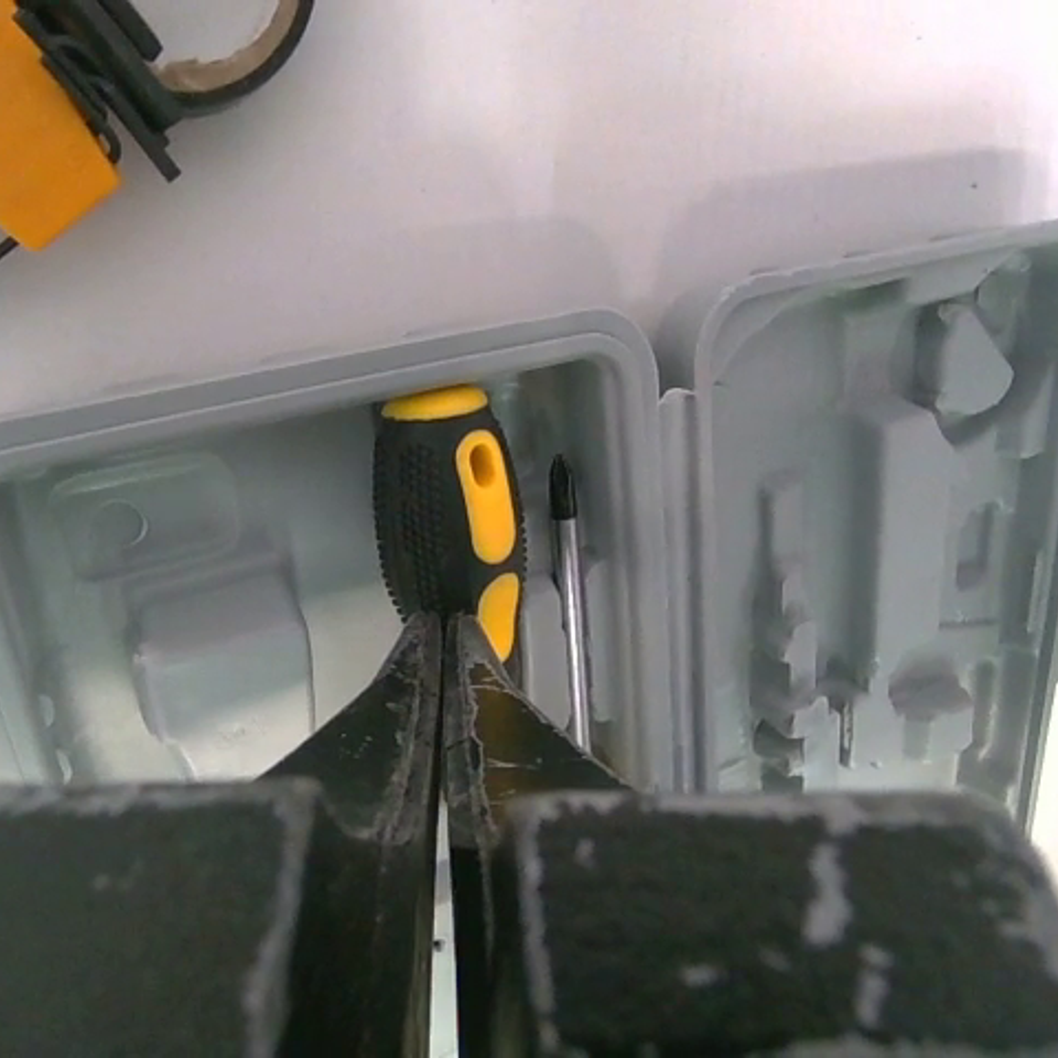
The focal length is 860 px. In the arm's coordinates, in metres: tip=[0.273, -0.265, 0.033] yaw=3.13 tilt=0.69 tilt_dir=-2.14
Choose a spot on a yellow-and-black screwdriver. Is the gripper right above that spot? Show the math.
Yellow-and-black screwdriver: pixel (450, 527)
Spot straight below the gripper: (393, 590)
Gap right in the picture ≈ 0.002 m
Gap up in the picture ≈ 0.021 m
Picture right, in the arm's axes = (cos(yaw), sin(yaw)) = (cos(3.13), sin(3.13)) = (-1.000, 0.012)
Picture up, in the arm's axes = (-sin(yaw), cos(yaw)) = (-0.012, -1.000)
Move = gap right · picture right + gap up · picture up = 0.002 · (-1.000, 0.012) + 0.021 · (-0.012, -1.000) = (-0.002, -0.021) m
Goal = tip + move = (0.273, -0.265) + (-0.002, -0.021) = (0.271, -0.286) m
Length of the move = √((-0.002)² + (-0.021)²) = 0.021 m
Lined up (within 0.02 m)? 0.021 ≥ 0.02, so no
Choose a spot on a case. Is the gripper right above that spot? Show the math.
Case: pixel (847, 589)
Spot straight below the gripper: (393, 590)
Gap right in the picture ≈ 0.111 m
Gap up in the picture ≈ -0.014 m
Picture right, in the arm's axes = (cos(yaw), sin(yaw)) = (cos(3.13), sin(3.13)) = (-1.000, 0.012)
Picture up, in the arm's axes = (-sin(yaw), cos(yaw)) = (-0.012, -1.000)
Move = gap right · picture right + gap up · picture up = 0.111 · (-1.000, 0.012) + (-0.014) · (-0.012, -1.000) = (-0.111, 0.015) m
Goal = tip + move = (0.273, -0.265) + (-0.111, 0.015) = (0.162, -0.250) m
Length of the move = √((-0.111)² + 0.015²) = 0.112 m
Lined up (within 0.02 m)? 0.112 ≥ 0.02, so no
